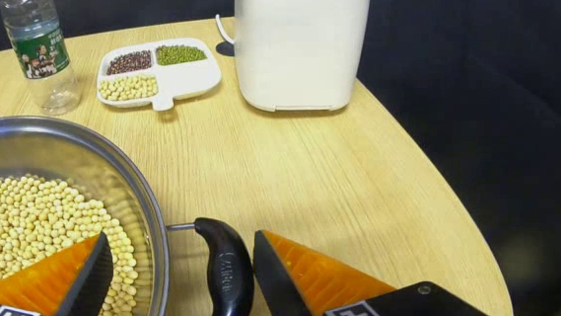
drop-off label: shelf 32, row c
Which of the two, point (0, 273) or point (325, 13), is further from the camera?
point (325, 13)
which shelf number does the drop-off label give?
shelf 32
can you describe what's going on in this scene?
a gripper with orange and black fingers is over a light wooden table. there's a metal bowl of yellowish beans with a black handle beside it, and a few other things sit further back, including a plastic bottle, a small dish and a white container or appliance. the background behind the table is dark.
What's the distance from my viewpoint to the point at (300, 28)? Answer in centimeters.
about 25.0 cm
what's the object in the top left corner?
a clear plastic bottle with a green label
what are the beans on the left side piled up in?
a round metal bowl
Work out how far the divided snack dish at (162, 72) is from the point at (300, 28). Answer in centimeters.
about 18.0 cm
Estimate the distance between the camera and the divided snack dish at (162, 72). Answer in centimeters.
about 33.5 cm
